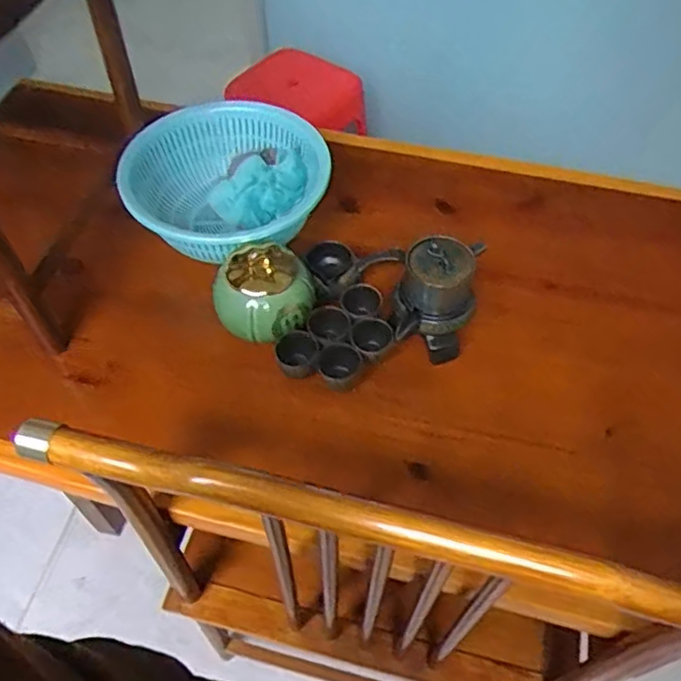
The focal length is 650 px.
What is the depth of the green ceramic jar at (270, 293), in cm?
85.8
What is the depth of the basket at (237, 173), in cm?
99.6
